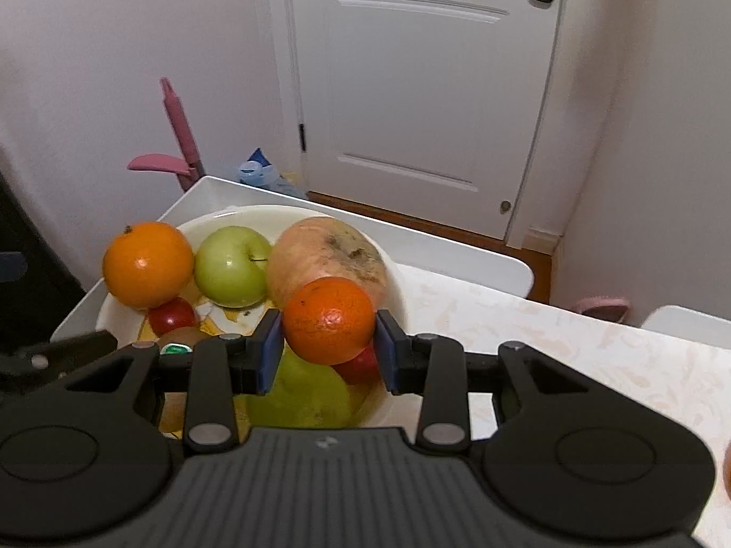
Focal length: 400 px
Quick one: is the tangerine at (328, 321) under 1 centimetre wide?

no

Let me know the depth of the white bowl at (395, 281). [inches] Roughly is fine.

10 inches

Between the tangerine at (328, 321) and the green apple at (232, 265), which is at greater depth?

the green apple

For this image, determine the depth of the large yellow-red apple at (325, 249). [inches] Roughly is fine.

8 inches

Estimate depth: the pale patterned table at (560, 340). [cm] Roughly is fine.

23 centimetres

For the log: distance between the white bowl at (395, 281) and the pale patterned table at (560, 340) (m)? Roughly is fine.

0.13 metres

